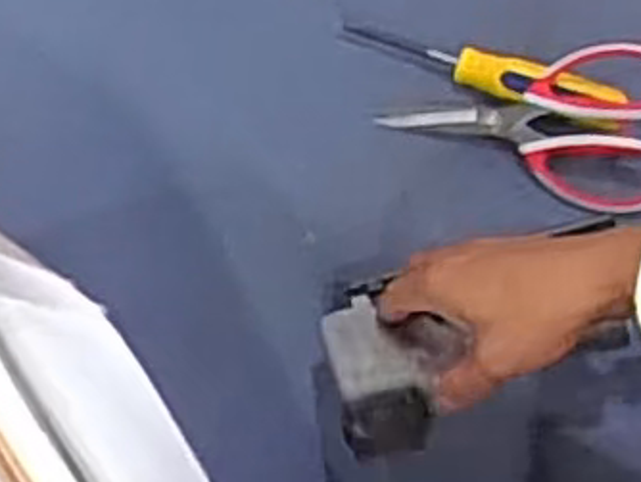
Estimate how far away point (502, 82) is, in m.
0.806
